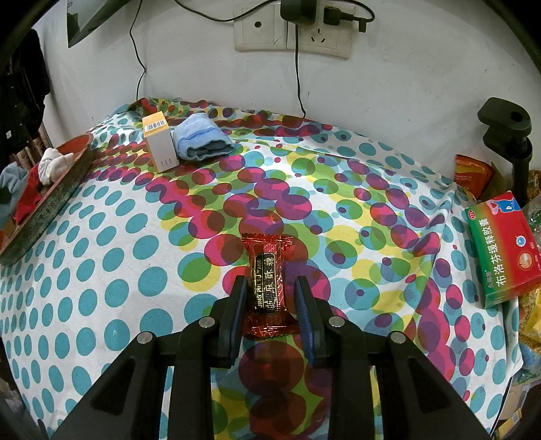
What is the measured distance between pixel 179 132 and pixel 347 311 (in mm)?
230

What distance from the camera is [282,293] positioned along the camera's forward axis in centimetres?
11.2

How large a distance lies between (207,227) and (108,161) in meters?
0.244

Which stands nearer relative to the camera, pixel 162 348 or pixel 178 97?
pixel 162 348

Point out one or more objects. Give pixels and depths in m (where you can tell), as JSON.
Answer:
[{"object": "red candy packet", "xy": [267, 284], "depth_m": 0.113}, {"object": "folded blue towel", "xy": [201, 140], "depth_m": 0.194}, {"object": "red tray", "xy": [51, 203]}, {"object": "yellow box", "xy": [159, 142], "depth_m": 0.185}, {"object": "black clamp stand", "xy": [507, 135]}, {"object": "dotted tablecloth", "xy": [101, 271], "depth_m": 0.130}]

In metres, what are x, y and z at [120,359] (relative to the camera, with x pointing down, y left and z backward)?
(0.048, 0.055, -0.051)

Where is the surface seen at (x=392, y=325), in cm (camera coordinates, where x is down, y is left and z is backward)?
(5.4, -6.9, -9.4)

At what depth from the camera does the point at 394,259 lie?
13.8cm

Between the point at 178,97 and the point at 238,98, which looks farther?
the point at 178,97

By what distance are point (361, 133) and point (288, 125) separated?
0.347 feet

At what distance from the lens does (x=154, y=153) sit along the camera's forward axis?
18.9 centimetres

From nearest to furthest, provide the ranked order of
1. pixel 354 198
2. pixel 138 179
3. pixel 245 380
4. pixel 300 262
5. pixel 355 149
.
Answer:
pixel 245 380 < pixel 300 262 < pixel 354 198 < pixel 138 179 < pixel 355 149

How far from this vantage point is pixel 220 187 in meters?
0.190

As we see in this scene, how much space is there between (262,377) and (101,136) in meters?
0.466

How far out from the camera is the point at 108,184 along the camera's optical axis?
20.5 centimetres

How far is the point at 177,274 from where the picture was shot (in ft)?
0.439

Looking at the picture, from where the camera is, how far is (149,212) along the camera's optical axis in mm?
171

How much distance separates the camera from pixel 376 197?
18.3cm
